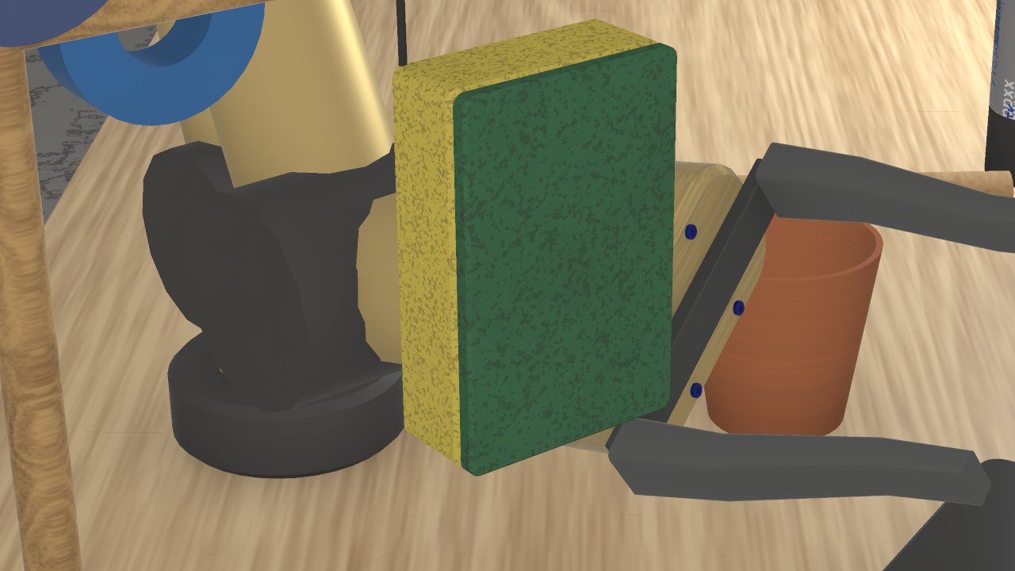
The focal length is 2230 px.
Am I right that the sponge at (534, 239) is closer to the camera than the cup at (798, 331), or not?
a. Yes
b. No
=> a
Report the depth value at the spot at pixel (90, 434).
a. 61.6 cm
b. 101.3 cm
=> b
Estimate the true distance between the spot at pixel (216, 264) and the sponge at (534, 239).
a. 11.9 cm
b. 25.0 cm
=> b
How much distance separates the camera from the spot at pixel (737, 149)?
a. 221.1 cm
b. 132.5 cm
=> b
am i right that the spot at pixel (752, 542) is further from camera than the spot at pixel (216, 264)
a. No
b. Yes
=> b
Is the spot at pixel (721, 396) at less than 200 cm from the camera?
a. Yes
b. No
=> a
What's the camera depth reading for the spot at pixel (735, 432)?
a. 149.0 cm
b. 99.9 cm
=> b
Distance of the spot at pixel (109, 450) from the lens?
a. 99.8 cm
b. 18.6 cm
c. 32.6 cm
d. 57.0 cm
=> a
